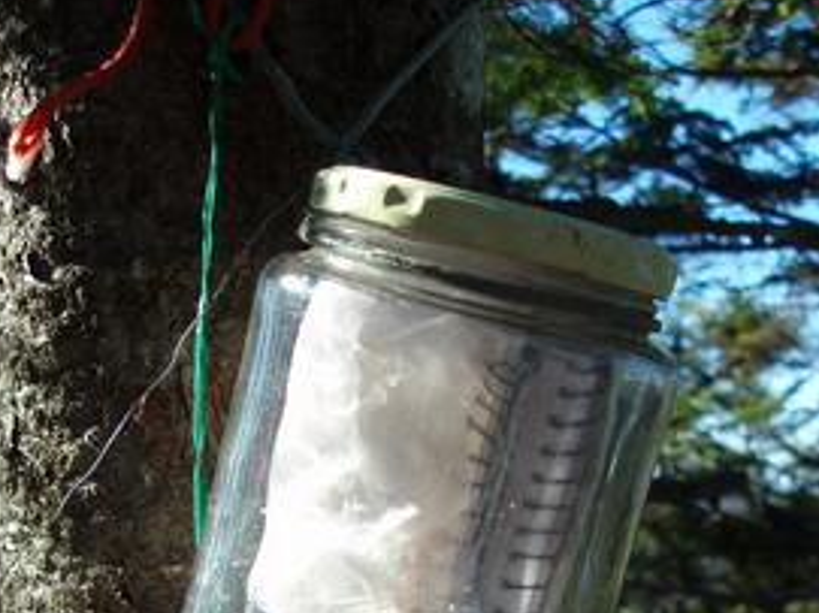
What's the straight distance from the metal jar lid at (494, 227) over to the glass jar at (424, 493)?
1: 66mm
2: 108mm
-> 1: 66mm
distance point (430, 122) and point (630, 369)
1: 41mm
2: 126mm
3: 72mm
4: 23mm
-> 2: 126mm
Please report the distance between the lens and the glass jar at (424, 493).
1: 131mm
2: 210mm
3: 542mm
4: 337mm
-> 3: 542mm
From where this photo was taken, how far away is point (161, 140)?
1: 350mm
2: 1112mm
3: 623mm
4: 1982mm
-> 3: 623mm
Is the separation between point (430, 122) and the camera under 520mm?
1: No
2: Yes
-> 1: No
